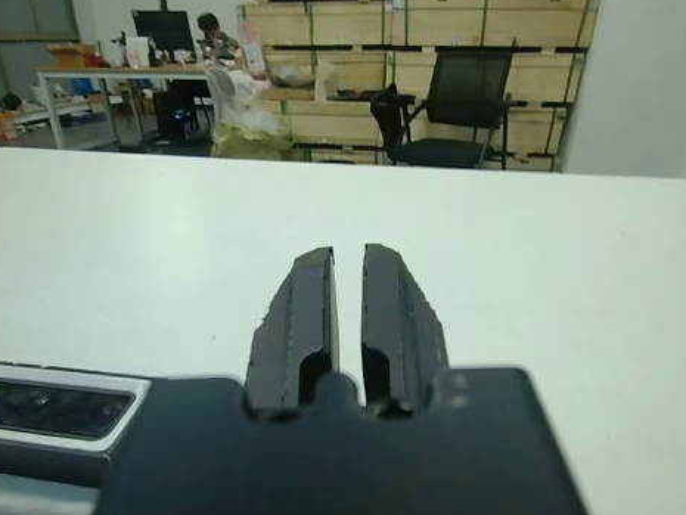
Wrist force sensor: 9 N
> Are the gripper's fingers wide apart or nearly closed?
Nearly closed
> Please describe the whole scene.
A dark two-fingered gripper reaches over a mostly bare white tabletop, with a silver-edged device at the lower left. Behind the table are a black chair, large pale wooden crates and some crumpled plastic. At the back left, a person is near a cluttered desk with a monitor.
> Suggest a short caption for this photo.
Gripper over a white table in a workshop
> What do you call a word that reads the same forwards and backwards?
A palindrome
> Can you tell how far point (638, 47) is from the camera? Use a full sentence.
Measured from the camera, point (638, 47) is 6.9 ft away.
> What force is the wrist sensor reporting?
The wrist sensor is reporting a force of 9 N.
